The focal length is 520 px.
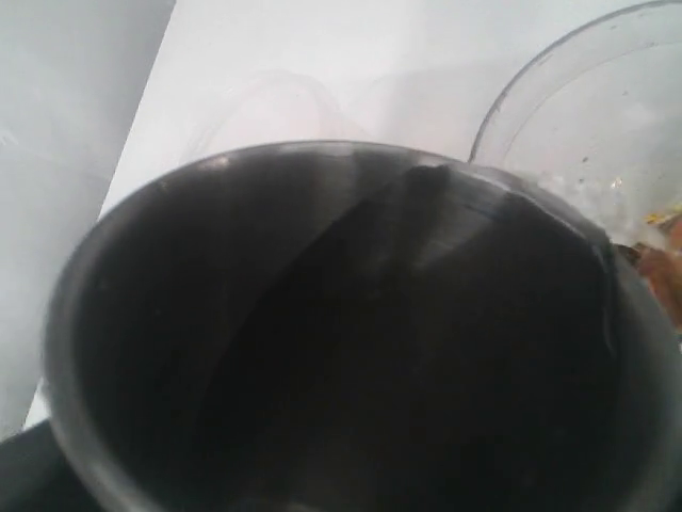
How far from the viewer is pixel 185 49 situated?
0.659m

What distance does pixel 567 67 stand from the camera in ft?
0.487

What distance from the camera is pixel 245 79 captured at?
1.795 feet

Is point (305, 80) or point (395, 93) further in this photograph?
point (305, 80)

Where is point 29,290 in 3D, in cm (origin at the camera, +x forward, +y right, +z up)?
(61.0, -35.8, -6.7)

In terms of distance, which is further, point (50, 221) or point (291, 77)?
point (50, 221)

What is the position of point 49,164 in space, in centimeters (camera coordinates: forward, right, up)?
(60.5, -33.1, 7.7)

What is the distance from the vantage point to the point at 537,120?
0.157 meters

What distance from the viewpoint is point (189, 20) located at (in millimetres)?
677

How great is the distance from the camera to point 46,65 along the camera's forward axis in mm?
586

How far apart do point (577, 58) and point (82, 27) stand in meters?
0.616

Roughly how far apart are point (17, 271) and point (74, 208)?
9.3 cm

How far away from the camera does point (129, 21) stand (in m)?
0.650

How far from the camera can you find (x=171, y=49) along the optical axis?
0.685 metres

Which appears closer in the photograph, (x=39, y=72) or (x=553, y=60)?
(x=553, y=60)

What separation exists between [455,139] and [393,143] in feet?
0.169

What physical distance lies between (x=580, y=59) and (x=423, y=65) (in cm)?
25.0

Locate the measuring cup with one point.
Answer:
[575, 106]
